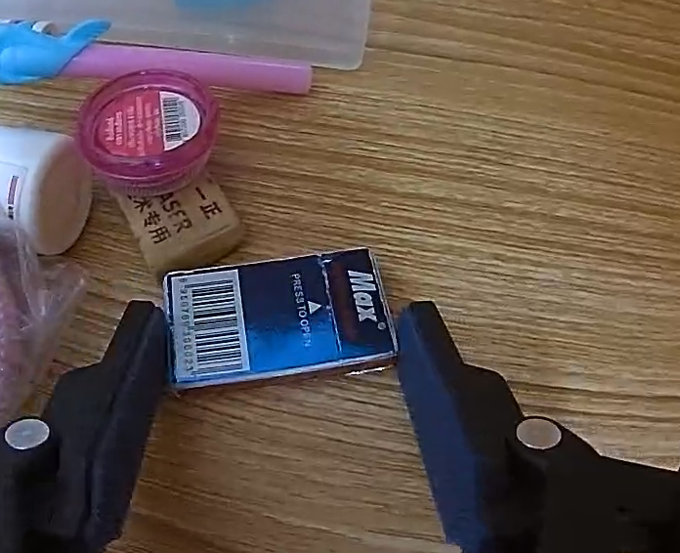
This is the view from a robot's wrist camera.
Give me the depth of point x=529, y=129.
about 6.6 in
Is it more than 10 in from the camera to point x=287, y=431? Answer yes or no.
no
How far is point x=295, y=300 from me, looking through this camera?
about 5.0 in
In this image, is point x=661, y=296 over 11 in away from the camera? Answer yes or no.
no
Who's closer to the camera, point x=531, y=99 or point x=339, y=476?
point x=339, y=476
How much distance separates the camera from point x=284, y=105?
about 6.7 in
